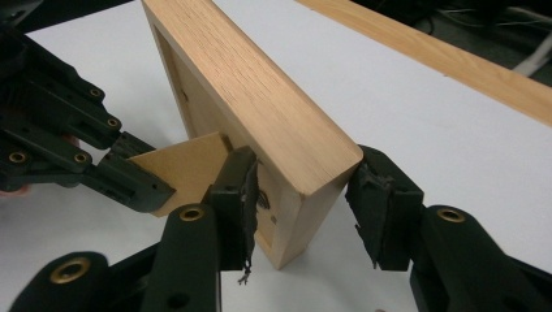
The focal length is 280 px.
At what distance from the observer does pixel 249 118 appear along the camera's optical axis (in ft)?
0.30

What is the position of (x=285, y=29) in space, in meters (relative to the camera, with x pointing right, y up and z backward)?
(0.013, 0.163, -0.362)

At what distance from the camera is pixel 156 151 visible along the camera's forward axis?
0.496 feet

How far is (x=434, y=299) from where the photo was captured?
6.2 centimetres

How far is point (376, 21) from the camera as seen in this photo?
1.340ft

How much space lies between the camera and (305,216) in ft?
0.31

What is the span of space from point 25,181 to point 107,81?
0.21 meters

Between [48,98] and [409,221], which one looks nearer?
[409,221]

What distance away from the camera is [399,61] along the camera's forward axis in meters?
0.32

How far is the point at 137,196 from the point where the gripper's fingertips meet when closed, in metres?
0.09

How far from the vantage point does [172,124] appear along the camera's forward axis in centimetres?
26.2

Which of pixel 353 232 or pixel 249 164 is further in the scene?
pixel 353 232

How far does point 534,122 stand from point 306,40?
24.3cm

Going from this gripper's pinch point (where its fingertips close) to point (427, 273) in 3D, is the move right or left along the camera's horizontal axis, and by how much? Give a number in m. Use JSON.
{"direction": "right", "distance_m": 0.027}

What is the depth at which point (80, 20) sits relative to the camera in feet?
1.27

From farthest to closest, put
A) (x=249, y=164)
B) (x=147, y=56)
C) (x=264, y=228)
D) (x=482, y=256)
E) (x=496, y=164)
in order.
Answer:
1. (x=147, y=56)
2. (x=496, y=164)
3. (x=264, y=228)
4. (x=249, y=164)
5. (x=482, y=256)

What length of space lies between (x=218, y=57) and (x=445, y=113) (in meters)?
0.24

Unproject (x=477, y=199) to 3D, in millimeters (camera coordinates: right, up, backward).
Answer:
(150, -33, -209)

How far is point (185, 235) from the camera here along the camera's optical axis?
0.06 m

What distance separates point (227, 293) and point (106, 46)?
0.33 meters

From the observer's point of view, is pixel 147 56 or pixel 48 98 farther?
pixel 147 56

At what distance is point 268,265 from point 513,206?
7.21 inches

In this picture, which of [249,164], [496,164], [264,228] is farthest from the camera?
[496,164]

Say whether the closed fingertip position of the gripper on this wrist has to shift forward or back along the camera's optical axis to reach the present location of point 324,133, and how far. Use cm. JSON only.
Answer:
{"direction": "back", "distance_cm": 2.3}

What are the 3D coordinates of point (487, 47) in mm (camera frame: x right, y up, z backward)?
(1052, 538, -1393)

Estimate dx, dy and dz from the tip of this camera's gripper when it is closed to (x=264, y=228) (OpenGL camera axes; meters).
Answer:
(-0.015, -0.035, -0.050)

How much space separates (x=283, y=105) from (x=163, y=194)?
9.5 centimetres
